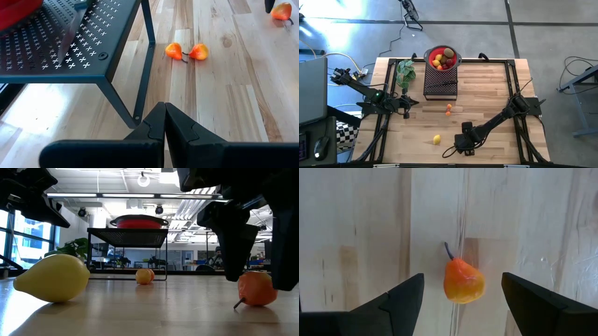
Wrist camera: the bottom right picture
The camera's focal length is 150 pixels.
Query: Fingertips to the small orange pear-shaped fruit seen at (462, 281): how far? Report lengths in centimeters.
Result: 0.6 cm
